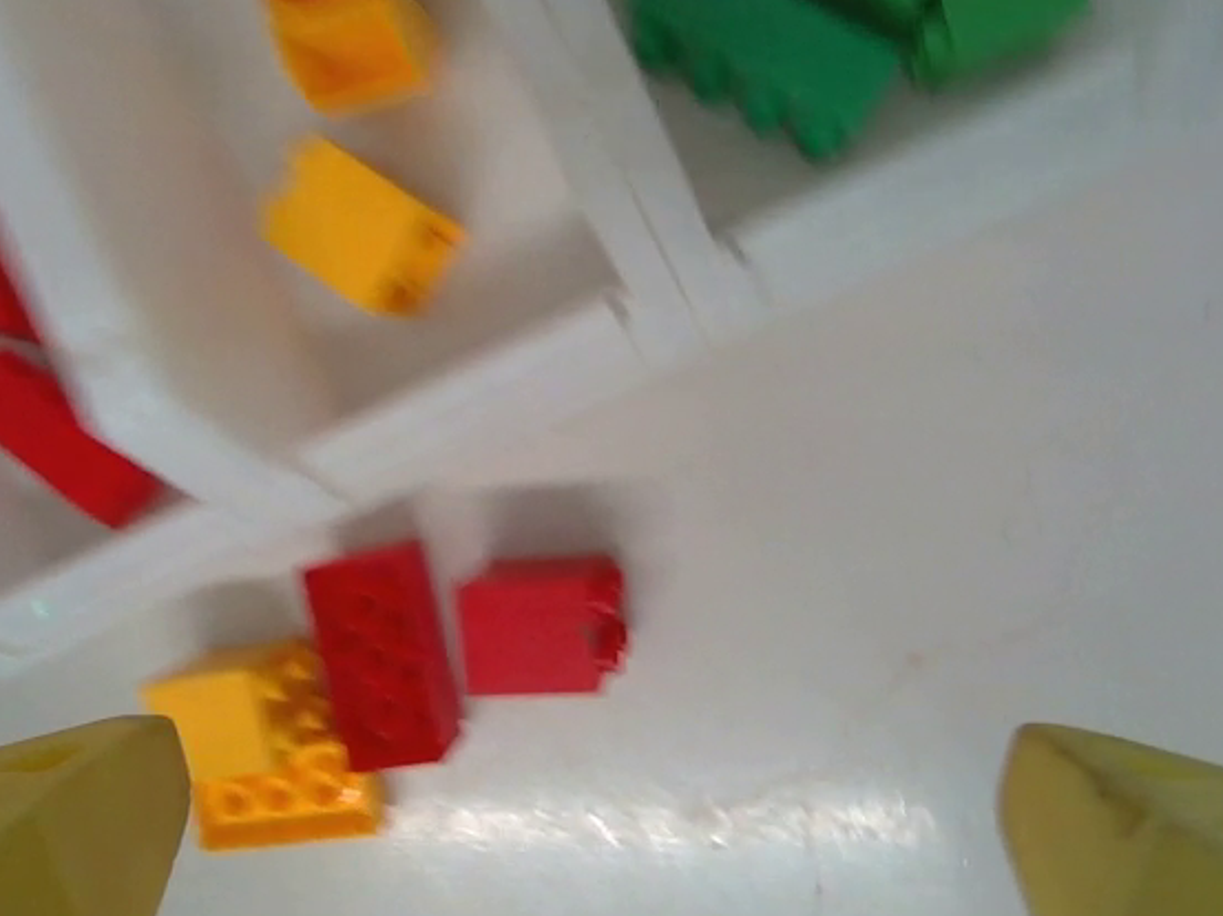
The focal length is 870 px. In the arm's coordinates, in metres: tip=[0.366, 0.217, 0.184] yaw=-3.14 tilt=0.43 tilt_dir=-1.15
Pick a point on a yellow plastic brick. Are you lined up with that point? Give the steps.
Yellow plastic brick: pixel (339, 220)
Spot straight below the gripper: (696, 530)
Gap right in the picture ≈ -0.091 m
Gap up in the picture ≈ 0.085 m
Picture right, in the arm's axes = (cos(yaw), sin(yaw)) = (cos(-3.14), sin(-3.14)) = (-1.000, -0.002)
Picture up, in the arm's axes = (-sin(yaw), cos(yaw)) = (0.002, -1.000)
Move = gap right × picture right + gap up × picture up = -0.091 × (-1.000, -0.002) + 0.085 × (0.002, -1.000) = (0.091, -0.085) m
Goal = tip + move = (0.366, 0.217) + (0.091, -0.085) = (0.457, 0.132) m
Distance to move = √(0.091² + (-0.085)²) = 0.125 m
Lined up (within 0.02 m)? 0.125 ≥ 0.02, so no
